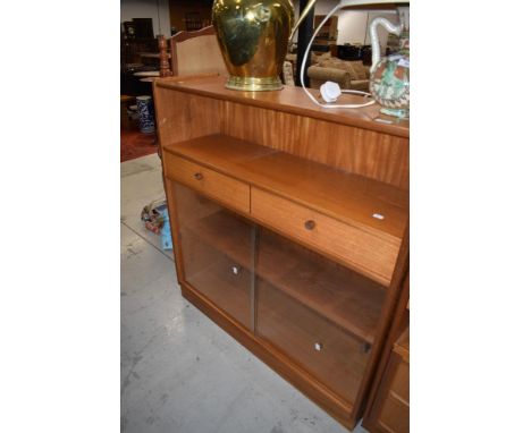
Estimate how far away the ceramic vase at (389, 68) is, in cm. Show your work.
Edges: (387, 19), (388, 115)
Real size ~ 22.2 cm
Size in the image = sqrt((388 - 387)**2 + (115 - 19)**2) = 96 px
Focal length ~ 330 px
Depth = focal length * real size / size in the image = 330 * 22.2 / 96 = 76.3 cm
